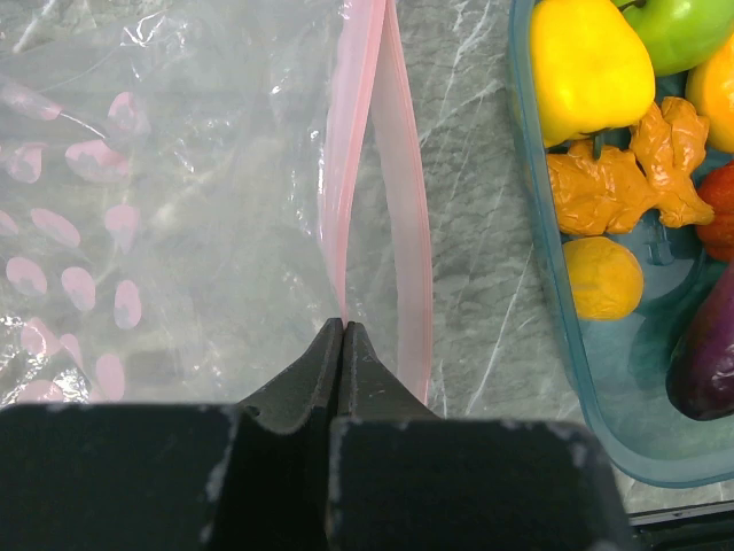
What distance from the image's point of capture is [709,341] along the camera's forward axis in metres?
0.264

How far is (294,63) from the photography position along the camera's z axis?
0.299m

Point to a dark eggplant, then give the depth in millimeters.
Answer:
[712,356], 261 millimeters

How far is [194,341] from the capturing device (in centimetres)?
31.1

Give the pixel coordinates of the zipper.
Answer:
(404, 230)

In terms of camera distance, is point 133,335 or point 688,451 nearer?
point 133,335

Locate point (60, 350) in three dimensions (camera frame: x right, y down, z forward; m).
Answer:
(-0.206, 0.049, 0.300)

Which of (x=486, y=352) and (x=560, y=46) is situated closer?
(x=560, y=46)

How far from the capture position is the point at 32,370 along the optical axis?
298 millimetres

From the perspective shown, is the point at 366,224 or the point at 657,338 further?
the point at 657,338

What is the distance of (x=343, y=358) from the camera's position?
111mm

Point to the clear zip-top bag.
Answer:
(172, 207)

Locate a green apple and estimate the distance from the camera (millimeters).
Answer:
[677,29], 263 millimeters

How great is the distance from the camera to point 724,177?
1.023 feet

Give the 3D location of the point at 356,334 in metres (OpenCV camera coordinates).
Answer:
(-0.003, 0.016, 0.126)

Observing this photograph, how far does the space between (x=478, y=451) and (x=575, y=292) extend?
0.972ft

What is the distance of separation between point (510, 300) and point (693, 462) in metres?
0.156

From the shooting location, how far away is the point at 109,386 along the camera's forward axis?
0.307 metres

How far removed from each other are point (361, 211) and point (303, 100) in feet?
0.277

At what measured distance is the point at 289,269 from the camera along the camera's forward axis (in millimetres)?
315

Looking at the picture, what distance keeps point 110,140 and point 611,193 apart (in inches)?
13.25

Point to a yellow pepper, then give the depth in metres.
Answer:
(584, 63), 0.260 metres
